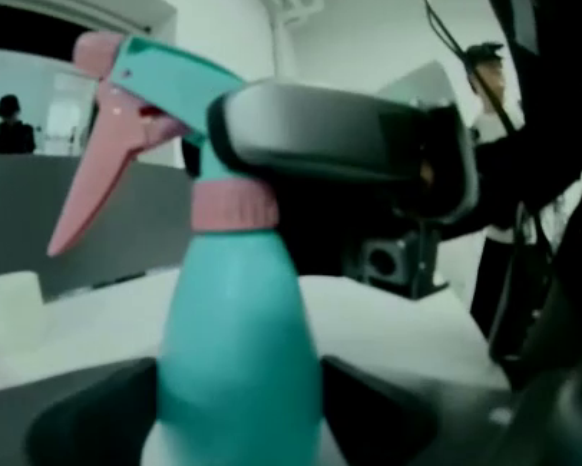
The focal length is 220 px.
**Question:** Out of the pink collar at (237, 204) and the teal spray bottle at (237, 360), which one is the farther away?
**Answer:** the pink collar

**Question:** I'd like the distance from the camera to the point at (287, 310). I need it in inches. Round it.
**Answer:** 3 in

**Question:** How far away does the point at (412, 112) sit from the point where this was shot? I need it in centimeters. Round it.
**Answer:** 9 cm

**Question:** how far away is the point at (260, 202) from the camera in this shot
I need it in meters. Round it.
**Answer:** 0.08 m

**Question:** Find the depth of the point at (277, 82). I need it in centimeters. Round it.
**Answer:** 7 cm

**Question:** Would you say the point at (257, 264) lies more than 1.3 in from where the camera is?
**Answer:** yes

